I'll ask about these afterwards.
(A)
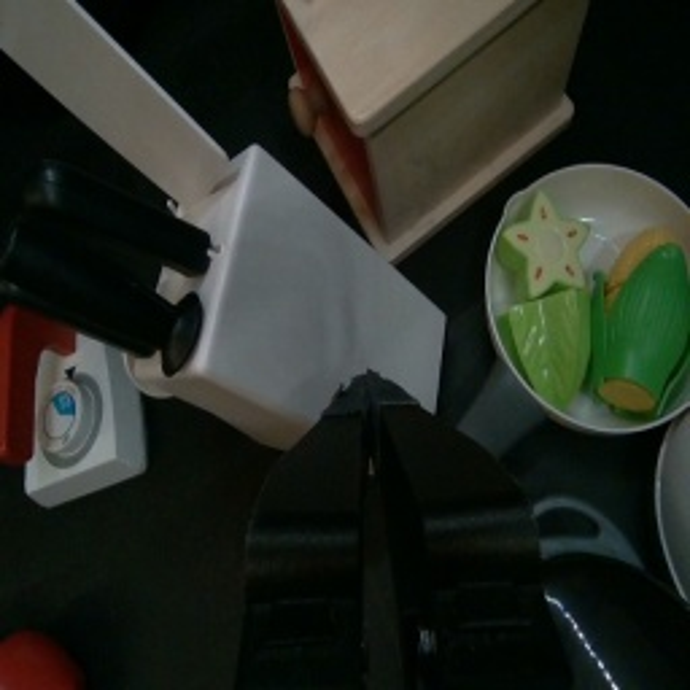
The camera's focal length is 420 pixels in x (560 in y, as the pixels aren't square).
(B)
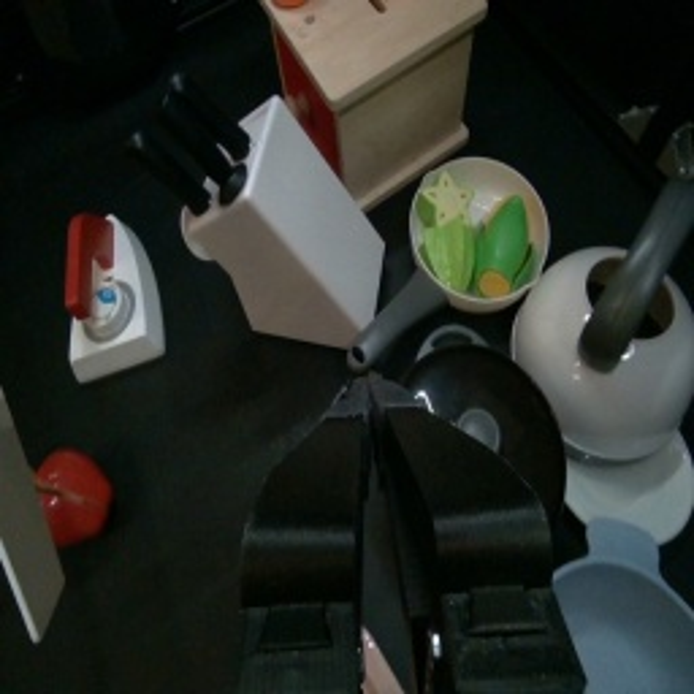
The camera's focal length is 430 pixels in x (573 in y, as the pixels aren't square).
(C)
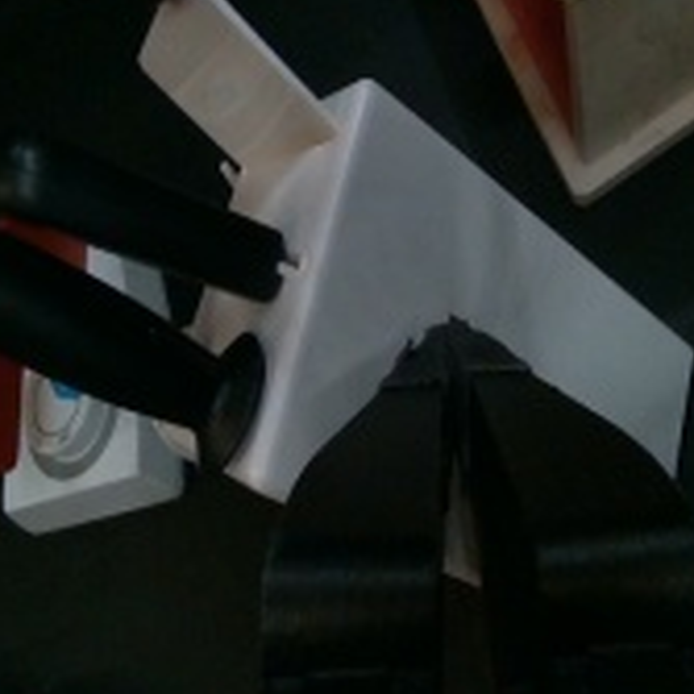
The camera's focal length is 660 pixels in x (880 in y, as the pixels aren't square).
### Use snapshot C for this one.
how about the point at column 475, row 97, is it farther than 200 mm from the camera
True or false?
True

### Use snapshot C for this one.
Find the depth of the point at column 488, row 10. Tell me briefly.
Roughly 284 mm from the viewpoint.

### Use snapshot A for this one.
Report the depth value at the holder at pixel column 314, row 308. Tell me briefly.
Close to 175 mm.

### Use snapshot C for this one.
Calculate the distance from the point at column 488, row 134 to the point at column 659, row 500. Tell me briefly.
My estimate is 224 mm.

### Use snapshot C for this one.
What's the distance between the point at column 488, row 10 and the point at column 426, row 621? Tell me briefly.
Just about 259 mm.

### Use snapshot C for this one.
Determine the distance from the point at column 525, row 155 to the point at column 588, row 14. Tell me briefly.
That's roughly 92 mm.

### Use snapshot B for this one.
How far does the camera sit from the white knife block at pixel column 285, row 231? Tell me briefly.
280 mm from the camera.

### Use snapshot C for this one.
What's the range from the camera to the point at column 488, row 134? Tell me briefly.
The point at column 488, row 134 sits about 284 mm away.

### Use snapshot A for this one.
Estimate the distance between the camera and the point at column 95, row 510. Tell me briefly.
I'd say 288 mm.

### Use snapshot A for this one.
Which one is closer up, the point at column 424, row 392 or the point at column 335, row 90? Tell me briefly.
The point at column 335, row 90 is the nearer one.

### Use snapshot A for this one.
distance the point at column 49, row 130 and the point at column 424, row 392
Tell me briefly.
Straight line: 417 mm.

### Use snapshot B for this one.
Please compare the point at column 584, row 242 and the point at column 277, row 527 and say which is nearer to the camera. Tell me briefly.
The nearer one is the point at column 277, row 527.

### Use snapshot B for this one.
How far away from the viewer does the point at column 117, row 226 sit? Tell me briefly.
Maybe 407 mm.

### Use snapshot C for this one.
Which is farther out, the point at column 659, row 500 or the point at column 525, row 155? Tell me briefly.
Farther: the point at column 525, row 155

